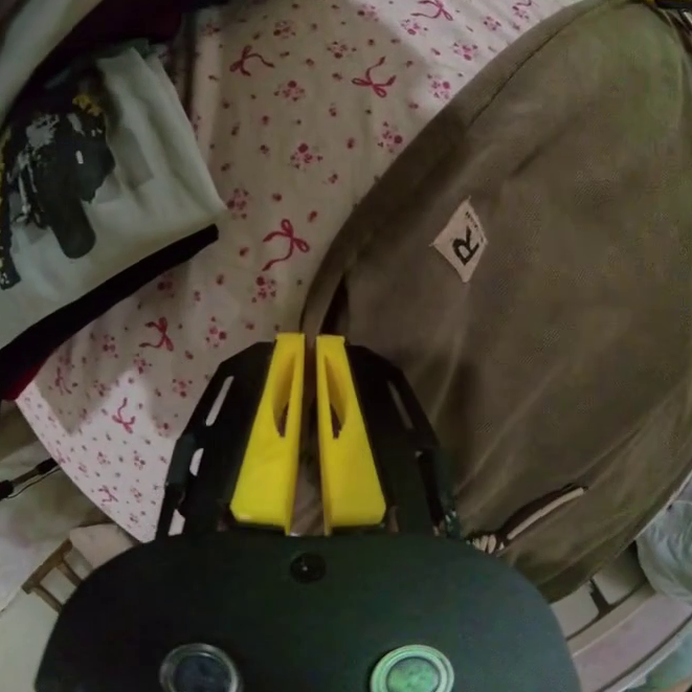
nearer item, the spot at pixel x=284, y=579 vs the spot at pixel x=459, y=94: The spot at pixel x=284, y=579
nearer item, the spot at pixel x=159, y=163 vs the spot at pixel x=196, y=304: The spot at pixel x=159, y=163
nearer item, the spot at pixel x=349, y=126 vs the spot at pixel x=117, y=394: The spot at pixel x=349, y=126
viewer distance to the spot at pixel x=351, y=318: 17.0 centimetres
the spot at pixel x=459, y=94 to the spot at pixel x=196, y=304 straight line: 20.8 centimetres
